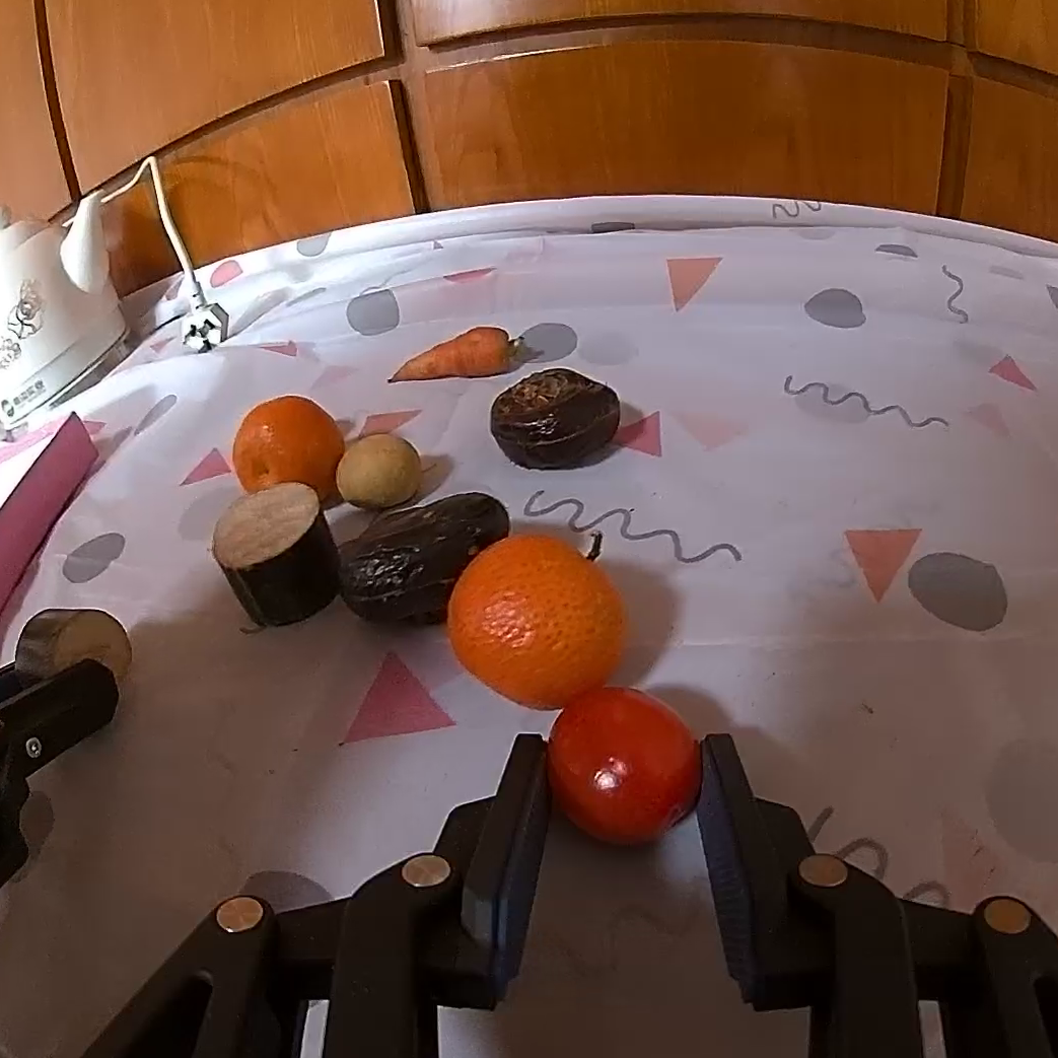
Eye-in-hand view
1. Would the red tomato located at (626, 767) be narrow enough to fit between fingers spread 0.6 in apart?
no
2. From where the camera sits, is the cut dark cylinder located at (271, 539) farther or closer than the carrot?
closer
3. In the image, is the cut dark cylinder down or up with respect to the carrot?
down
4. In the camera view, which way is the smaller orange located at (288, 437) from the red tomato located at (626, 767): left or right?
left
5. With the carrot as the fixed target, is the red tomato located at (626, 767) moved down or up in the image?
up
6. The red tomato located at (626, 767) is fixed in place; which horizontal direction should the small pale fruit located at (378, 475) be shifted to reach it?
right
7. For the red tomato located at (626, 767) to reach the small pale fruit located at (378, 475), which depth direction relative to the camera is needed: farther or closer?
farther
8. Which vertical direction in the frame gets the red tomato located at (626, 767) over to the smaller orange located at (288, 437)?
up
